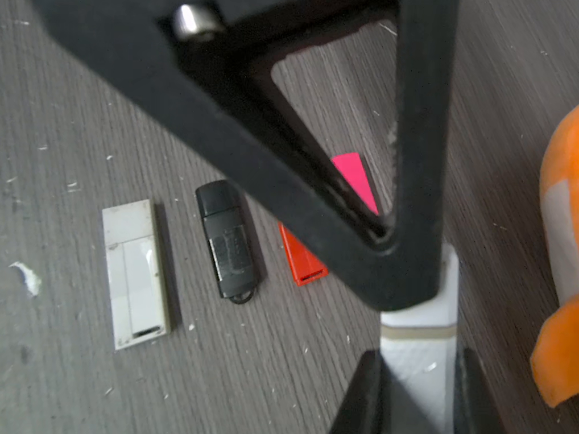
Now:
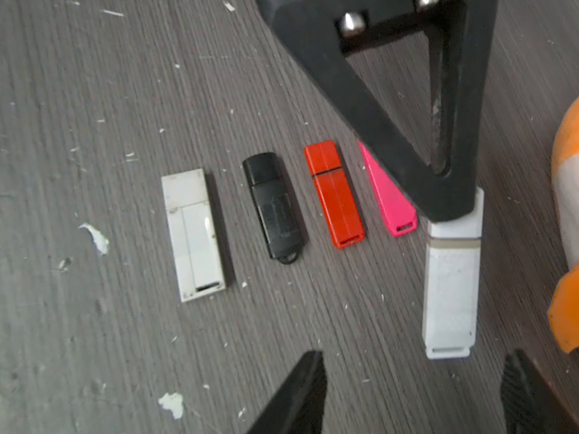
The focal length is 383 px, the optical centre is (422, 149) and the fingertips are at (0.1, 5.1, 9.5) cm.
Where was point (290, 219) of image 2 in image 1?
[245, 254]
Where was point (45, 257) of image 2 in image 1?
out of view
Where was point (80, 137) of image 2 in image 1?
[18, 166]
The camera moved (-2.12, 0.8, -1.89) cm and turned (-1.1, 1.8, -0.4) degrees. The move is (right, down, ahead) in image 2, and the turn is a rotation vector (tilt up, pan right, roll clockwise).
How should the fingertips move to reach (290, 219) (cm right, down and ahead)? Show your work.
Same point in image 1: (245, 254)
Lens distortion: small
With the camera's turn undone = (245, 254) rotated by (1.1, -1.8, 0.4) degrees = (230, 246)
Shift in x = 230 - 290 = -60 px
Pixels from centre = 230 - 422 = -192 px
Depth = (focal length · move right - pixels from centre · move ahead) / shift = (383 · (-2.12) - (-192) · (-1.89)) / (-60) = (-811.96 - 362.88) / (-60) = -1174.84 / (-60) = 19.6 cm
Right of the camera ≈ -6.7 cm
Down from the camera ≈ 3.4 cm
Offset = (right, down, depth) - fingertips = (-6.7, 3.4, 19.6) - (0.1, 5.1, 9.5) = (-6.8, -1.7, 10.1) cm
Between the fingers? no
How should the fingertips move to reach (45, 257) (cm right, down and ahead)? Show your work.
Same point in image 1: out of view, so can't triangulate
Depth ≈ 16.3 cm
Right of the camera ≈ -16.0 cm
Down from the camera ≈ 4.3 cm
Offset = (right, down, depth) - fingertips = (-16.0, 4.3, 16.3) - (0.1, 5.1, 9.5) = (-16.1, -0.8, 6.8) cm
Between the fingers? no
